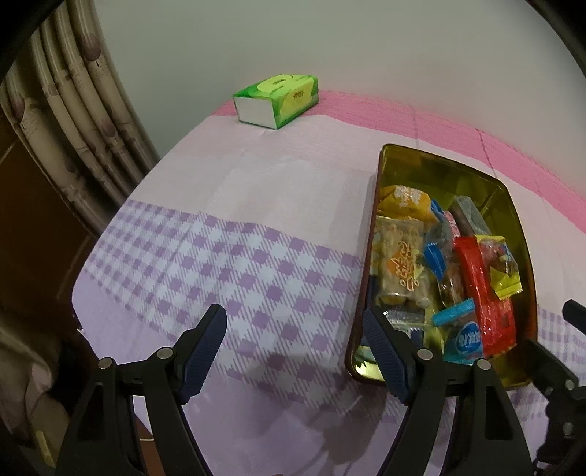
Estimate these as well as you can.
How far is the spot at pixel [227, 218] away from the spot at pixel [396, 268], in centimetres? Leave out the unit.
19.6
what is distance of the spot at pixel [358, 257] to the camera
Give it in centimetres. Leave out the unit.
22.5
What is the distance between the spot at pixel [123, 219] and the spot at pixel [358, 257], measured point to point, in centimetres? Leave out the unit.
36.0
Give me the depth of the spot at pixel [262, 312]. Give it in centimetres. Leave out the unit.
20.2
